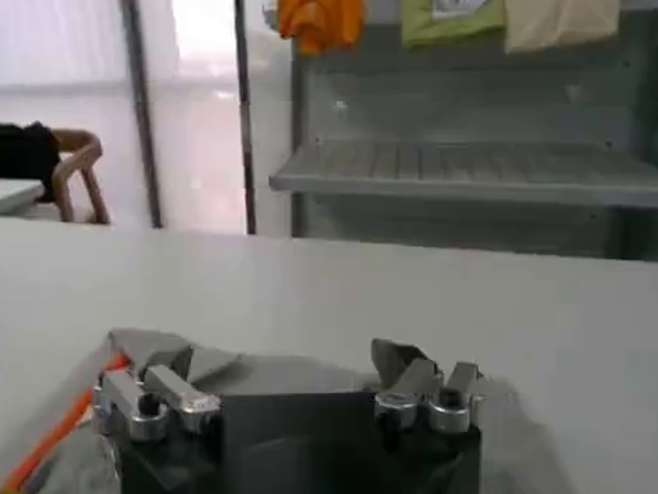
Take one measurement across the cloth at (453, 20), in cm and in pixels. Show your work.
Real size ≈ 18.8 cm
Edges: (402, 20), (503, 20)
Size in the image = 503 - 402 = 101 px
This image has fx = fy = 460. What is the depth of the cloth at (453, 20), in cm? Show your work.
Depth = focal length × real size / size in the image = 460 × 18.8 / 101 = 85.6 cm
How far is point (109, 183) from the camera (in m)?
2.033
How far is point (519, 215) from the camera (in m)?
1.329
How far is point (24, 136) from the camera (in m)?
1.730
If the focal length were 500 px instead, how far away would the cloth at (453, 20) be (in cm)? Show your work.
Depth = focal length × real size / size in the image = 500 × 18.8 / 101 = 93.1 cm
